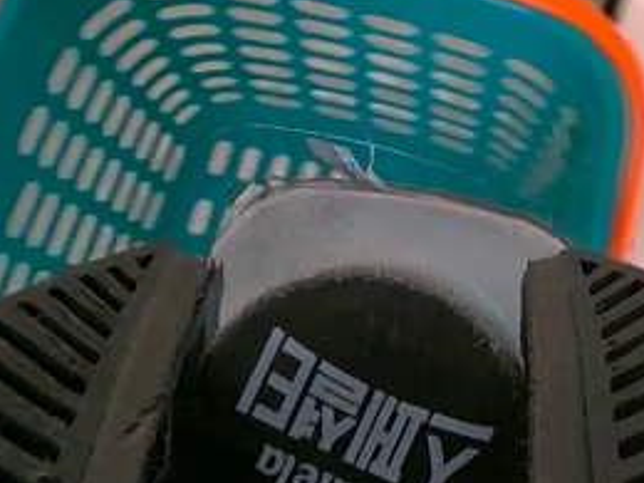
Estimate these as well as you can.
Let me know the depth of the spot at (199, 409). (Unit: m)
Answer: 0.107 m
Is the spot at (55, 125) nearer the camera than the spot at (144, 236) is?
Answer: yes
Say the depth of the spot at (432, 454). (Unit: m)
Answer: 0.103 m
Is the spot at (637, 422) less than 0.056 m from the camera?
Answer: no
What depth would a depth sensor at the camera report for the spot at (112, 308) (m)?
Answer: 0.112 m
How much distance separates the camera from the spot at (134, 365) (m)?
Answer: 0.102 m
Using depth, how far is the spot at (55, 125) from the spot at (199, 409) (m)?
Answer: 0.361 m
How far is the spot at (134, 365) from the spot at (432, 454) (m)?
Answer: 0.032 m
